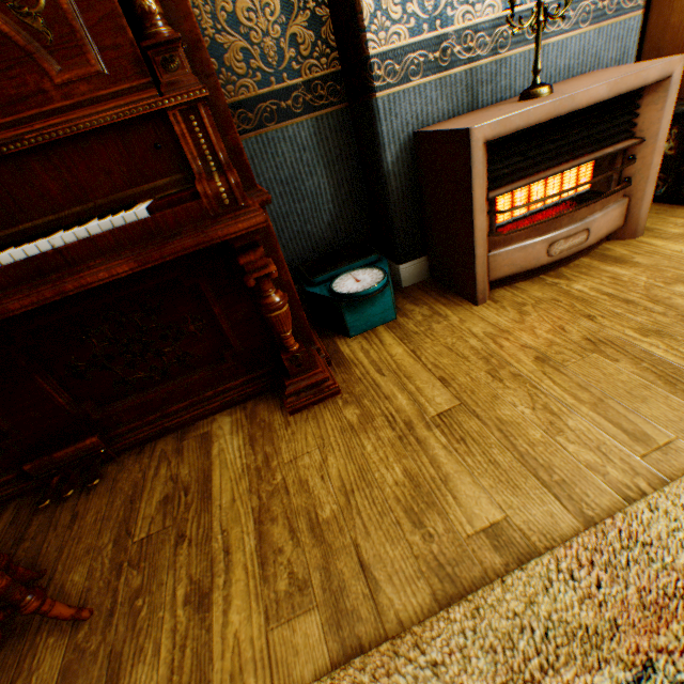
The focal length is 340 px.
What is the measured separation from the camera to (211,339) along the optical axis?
5.42 ft

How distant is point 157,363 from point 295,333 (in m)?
0.67

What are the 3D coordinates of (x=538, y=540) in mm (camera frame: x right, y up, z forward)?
(556, -562, 969)

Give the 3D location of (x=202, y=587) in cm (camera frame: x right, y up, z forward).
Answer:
(-45, -79, 110)

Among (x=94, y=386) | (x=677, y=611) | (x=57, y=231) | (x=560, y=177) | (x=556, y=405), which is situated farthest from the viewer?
(x=560, y=177)

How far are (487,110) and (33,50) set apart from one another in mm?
1891

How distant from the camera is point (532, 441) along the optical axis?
1213mm

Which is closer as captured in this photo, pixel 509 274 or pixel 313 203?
pixel 509 274

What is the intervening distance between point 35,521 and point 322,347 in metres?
1.50

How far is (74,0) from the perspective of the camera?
3.18 feet

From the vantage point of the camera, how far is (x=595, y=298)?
5.77 ft

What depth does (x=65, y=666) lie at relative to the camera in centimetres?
101

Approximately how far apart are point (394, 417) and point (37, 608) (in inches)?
50.9

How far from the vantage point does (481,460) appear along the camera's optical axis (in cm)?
121

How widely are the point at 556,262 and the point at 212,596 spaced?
233 centimetres

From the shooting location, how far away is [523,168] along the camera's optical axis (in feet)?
5.81

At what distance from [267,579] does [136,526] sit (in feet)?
2.12

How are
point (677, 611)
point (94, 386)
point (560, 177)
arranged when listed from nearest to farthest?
point (677, 611), point (94, 386), point (560, 177)

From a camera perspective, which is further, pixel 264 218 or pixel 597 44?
pixel 597 44

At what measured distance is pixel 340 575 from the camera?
1.02 m

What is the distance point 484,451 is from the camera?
48.4 inches

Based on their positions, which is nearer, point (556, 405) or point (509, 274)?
point (556, 405)

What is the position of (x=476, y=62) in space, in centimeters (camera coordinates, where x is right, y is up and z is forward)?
(73, 151, 185)
